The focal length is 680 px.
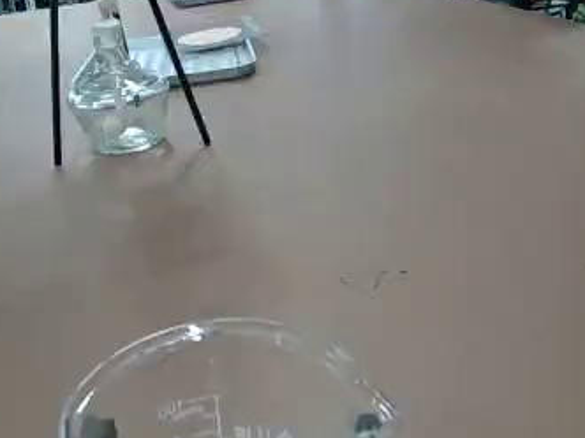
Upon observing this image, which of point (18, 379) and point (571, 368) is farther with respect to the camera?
point (18, 379)

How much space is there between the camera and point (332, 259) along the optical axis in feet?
1.105

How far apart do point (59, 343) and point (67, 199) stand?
0.571ft

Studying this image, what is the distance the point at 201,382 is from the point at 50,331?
140mm

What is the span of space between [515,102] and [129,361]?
43.6 cm

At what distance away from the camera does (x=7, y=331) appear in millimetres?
304

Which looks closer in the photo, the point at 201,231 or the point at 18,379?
the point at 18,379

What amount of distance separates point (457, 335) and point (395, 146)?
8.79 inches

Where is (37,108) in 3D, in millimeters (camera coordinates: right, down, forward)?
(-263, -115, 693)

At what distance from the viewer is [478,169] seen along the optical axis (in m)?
0.422

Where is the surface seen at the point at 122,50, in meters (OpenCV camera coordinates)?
(-0.128, -0.128, 0.507)

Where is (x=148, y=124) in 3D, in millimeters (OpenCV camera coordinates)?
(-112, -74, 525)

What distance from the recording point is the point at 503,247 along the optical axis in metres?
0.332

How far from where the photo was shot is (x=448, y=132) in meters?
0.488

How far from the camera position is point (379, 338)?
27.4 centimetres

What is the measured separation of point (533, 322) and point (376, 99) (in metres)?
0.346

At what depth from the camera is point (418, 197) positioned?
0.393 metres

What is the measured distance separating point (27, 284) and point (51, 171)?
177 mm

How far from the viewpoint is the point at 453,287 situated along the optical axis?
0.993 ft

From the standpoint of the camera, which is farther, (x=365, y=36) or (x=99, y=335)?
(x=365, y=36)

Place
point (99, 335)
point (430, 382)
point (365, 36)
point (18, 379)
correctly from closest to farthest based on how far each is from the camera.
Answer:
point (430, 382)
point (18, 379)
point (99, 335)
point (365, 36)

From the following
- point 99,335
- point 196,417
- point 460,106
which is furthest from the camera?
point 460,106

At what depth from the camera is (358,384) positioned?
0.758 ft
